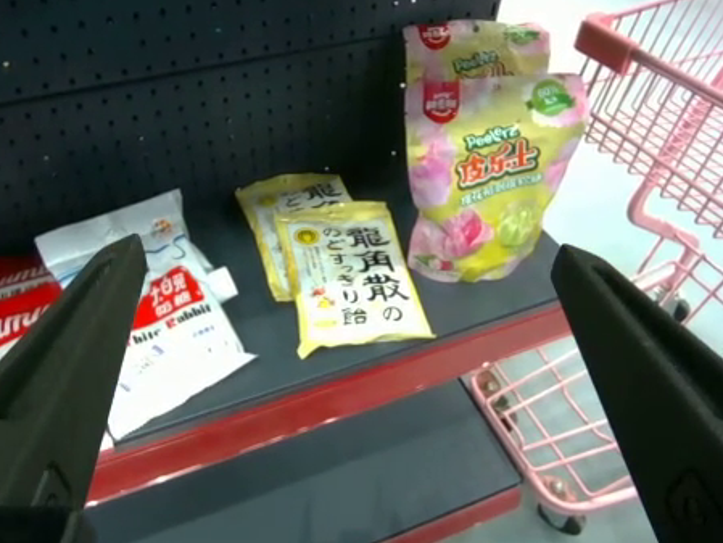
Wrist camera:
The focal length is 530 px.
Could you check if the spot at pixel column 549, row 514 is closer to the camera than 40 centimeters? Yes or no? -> No.
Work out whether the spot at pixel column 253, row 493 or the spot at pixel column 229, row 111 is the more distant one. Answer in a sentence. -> As for the spot at pixel column 253, row 493 and the spot at pixel column 229, row 111, the farther away is the spot at pixel column 253, row 493.
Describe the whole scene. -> A dark store shelf with red front edging holds several bags of candy, including white and red bags on the left, yellow bags in the middle and yellow-and-pink pouches standing on the right. A pink wire shopping cart is beside the shelf on a pale floor. Two dark gripper fingers reach in from the left and right sides of the view.
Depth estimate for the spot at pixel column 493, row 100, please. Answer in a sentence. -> The spot at pixel column 493, row 100 lies at roughly 49.4 centimeters from the camera.
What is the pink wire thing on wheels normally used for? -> Carrying goods while shopping
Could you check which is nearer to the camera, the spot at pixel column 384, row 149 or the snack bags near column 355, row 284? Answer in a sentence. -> Of the snack bags near column 355, row 284 and the spot at pixel column 384, row 149, the one nearer the lens is the snack bags near column 355, row 284.
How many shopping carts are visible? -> One
